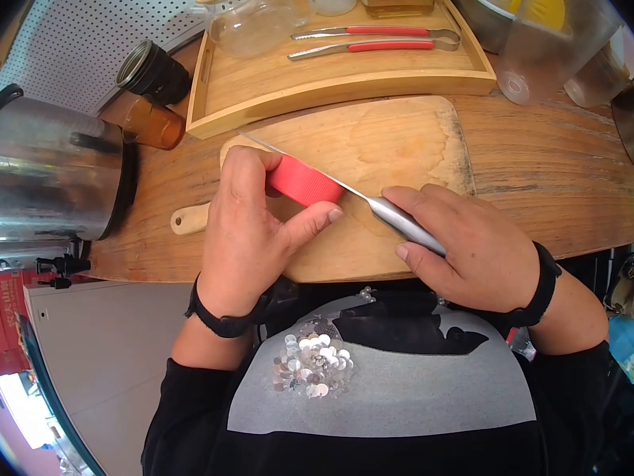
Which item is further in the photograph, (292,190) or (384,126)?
(384,126)

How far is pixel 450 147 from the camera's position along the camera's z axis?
0.20 m

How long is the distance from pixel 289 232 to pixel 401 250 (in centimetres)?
8.8

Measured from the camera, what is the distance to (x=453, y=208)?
0.15 metres

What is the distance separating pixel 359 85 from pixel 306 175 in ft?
0.40

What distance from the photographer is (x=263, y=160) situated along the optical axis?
0.559ft

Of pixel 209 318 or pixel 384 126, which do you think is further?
pixel 384 126

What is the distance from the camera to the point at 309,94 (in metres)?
0.23

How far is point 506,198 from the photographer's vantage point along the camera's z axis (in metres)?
0.20

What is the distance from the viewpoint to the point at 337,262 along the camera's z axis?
9.32 inches

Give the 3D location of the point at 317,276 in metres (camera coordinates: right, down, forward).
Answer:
(0.000, 0.038, 0.243)

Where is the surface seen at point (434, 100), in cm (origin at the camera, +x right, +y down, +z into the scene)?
(12.4, -14.5, 20.6)

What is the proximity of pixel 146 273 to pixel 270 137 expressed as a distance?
0.30m

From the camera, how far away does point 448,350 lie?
15.5 cm

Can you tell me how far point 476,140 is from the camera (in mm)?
211

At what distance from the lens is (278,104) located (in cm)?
24.3

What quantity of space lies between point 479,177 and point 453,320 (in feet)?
0.49

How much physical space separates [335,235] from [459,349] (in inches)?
6.07

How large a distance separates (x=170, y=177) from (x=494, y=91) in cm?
46.3

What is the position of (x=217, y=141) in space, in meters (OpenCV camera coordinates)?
(-0.133, -0.129, 0.291)
